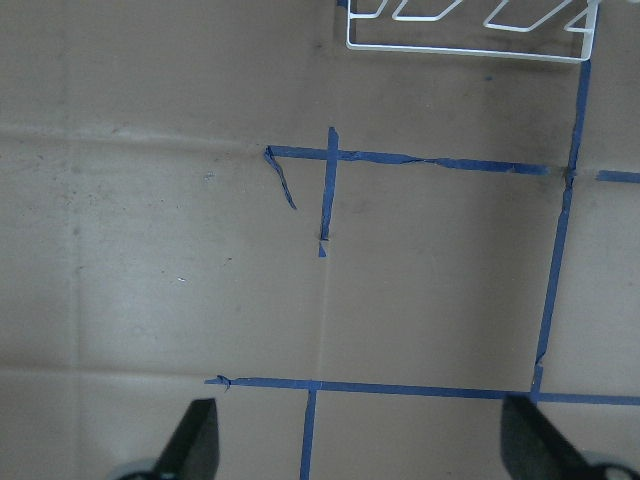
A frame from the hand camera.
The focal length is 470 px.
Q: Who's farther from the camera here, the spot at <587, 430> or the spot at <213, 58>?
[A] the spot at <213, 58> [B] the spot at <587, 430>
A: [B] the spot at <587, 430>
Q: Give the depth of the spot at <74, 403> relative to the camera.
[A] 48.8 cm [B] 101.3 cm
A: [A] 48.8 cm
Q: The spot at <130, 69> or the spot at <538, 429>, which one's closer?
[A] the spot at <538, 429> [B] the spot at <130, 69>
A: [A] the spot at <538, 429>
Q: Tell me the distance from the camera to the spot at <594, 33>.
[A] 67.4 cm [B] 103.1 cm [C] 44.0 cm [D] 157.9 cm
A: [C] 44.0 cm
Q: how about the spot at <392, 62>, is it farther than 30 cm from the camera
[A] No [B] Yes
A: [B] Yes
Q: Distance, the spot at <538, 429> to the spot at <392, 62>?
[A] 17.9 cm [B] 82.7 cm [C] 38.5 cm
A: [C] 38.5 cm
